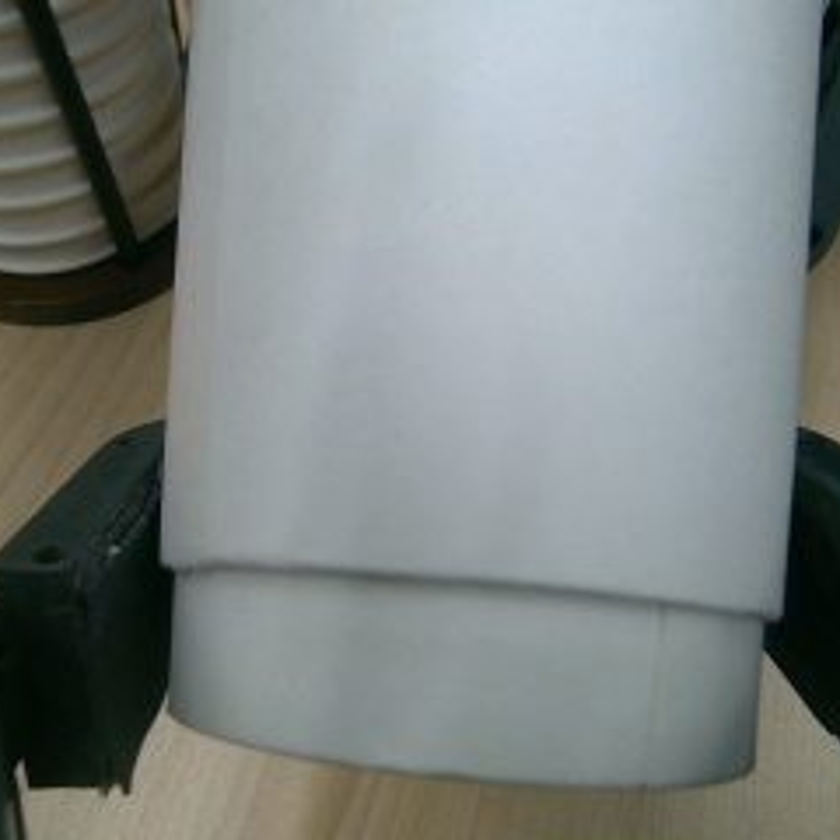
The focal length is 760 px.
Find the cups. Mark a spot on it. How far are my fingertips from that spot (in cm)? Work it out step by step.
Where the fingertips would meet: at (446, 470), depth ≈ 11.4 cm
Cups: at (481, 351), depth ≈ 6.0 cm
Ahead = object depth − fingertip depth = 6.0 − 11.4 = -5.4 cm
Right of the fingertips ≈ -0.2 cm
Down from the fingertips ≈ -1.3 cm
Distance = √(ahead² + right² + down²) = √((-5.4)² + (-0.2)² + (-1.3)²) = 5.6 cm
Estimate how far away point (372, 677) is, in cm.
6.2
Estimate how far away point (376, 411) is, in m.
0.061
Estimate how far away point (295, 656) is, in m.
0.064
